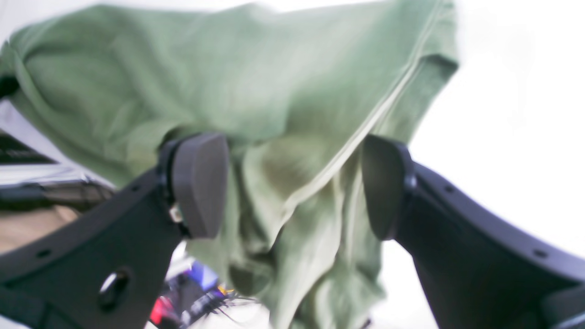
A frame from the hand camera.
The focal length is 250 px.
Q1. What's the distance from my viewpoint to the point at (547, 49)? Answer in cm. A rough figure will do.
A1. 16 cm

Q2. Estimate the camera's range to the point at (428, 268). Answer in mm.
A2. 72 mm

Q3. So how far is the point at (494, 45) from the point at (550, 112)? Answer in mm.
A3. 57 mm

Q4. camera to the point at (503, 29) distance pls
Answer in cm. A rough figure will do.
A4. 16 cm

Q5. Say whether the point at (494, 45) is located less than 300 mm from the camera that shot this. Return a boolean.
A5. true

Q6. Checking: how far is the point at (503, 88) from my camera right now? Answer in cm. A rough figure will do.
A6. 17 cm

